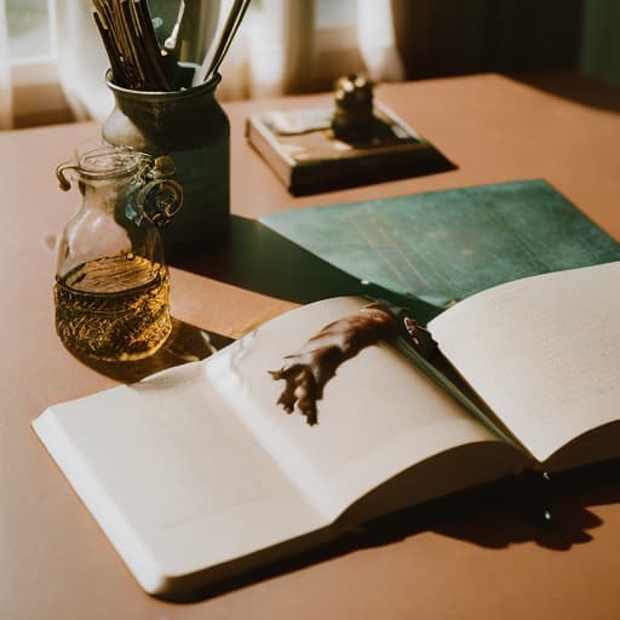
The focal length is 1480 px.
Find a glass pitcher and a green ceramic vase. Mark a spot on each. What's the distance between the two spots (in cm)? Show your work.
Glass pitcher: pixel (115, 256), depth: about 94.7 cm
Green ceramic vase: pixel (188, 150), depth: about 99.5 cm
Offset in the image plane: about 8.4 cm
Depth offset = 99.5 - 94.7 = 4.8 cm
Straight-line distance = sqrt(offset in the image plane^2 + depth offset^2) = sqrt(8.4^2 + 4.8^2) = 9.7 cm
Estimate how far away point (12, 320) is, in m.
0.975
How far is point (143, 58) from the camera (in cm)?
97.9
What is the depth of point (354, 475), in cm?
80.1
